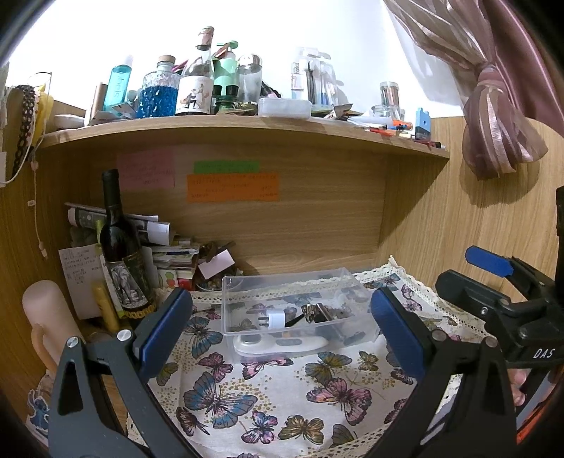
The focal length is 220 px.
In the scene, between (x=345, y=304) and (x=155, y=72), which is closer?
(x=155, y=72)

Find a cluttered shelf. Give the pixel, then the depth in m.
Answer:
[247, 123], 0.239 m

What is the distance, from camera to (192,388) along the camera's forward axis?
0.218 metres

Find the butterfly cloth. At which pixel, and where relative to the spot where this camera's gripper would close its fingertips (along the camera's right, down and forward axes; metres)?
[275, 398], offset (-0.009, 0.191, 0.092)

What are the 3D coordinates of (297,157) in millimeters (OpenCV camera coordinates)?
(35, -162, 481)

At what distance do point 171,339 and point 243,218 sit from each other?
42.0 centimetres

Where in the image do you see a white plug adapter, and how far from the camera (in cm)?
(273, 319), 34.7 cm

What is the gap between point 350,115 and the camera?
0.351 m

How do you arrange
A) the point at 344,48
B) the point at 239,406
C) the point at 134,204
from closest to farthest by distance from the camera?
the point at 239,406
the point at 134,204
the point at 344,48

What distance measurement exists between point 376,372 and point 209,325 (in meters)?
0.297

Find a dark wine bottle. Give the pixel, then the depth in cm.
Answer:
[122,250], 25.5 cm

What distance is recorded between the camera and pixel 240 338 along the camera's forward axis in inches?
10.29

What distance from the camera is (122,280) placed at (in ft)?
0.848

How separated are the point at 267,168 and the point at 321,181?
0.137 metres

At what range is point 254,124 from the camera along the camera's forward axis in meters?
0.241

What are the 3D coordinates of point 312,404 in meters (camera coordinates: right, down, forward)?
(0.039, 0.231, 0.213)

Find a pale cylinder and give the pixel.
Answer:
[46, 317]

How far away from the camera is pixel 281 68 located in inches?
16.61

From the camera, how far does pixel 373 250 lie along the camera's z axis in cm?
62.2

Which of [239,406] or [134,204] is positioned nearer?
[239,406]

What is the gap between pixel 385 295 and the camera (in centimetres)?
9.6

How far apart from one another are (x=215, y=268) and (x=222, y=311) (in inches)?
5.52

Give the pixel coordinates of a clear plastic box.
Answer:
[353,282]
